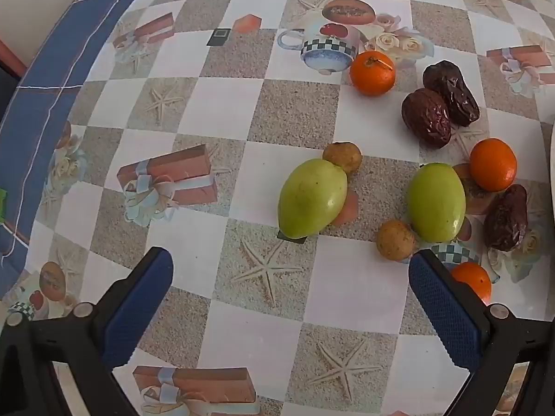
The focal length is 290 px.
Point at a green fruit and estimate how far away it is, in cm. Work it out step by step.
Location: (312, 194)
Endpoints: (289, 237), (331, 163)
Apparent size = sqrt((331 - 289)^2 + (237 - 163)^2) = 85 px
Real size ≈ 5.2 cm
Distance from the camera = focal length * real size / apparent size = 290 * 5.2 / 85 = 17.7 cm
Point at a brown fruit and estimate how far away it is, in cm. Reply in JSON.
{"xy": [423, 108], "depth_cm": 18.1}
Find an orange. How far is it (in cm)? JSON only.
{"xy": [493, 164], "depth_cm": 15.9}
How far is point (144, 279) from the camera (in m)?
0.082
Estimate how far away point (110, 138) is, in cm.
24.8
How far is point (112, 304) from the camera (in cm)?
6.6
